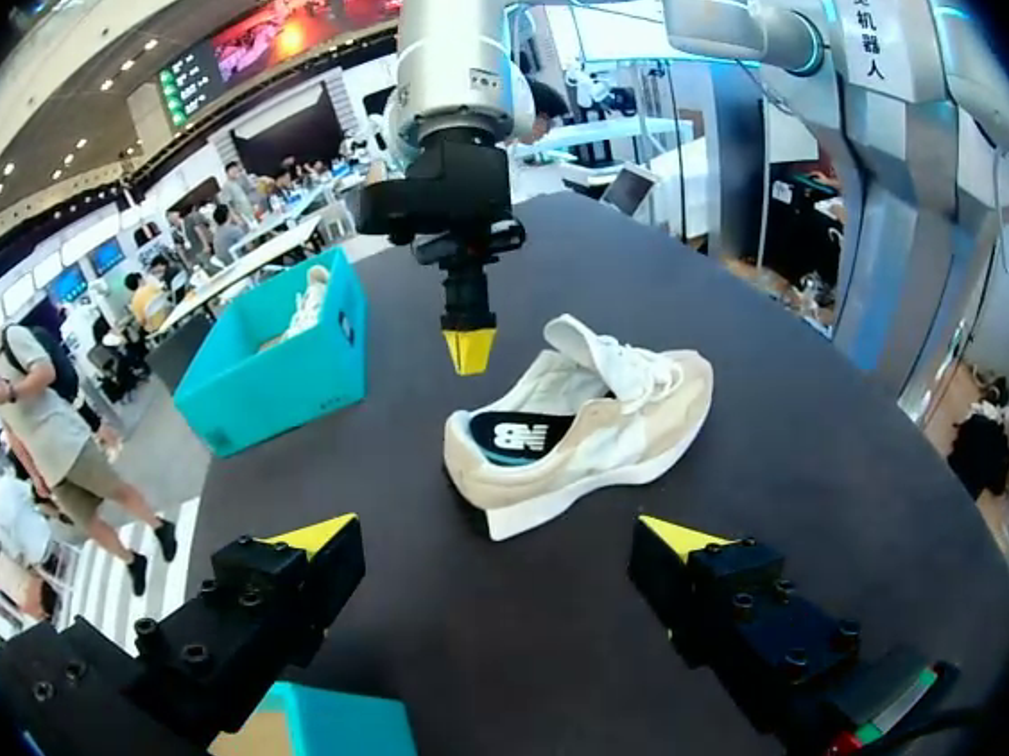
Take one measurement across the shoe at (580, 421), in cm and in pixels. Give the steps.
Actual size ≈ 23.7 cm
Endpoints: (477, 520), (654, 352)
Size in the image = √((654 - 477)² + (520 - 352)²) = 244 px
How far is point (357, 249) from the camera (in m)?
2.44
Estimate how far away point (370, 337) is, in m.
0.67
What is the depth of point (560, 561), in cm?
30.4
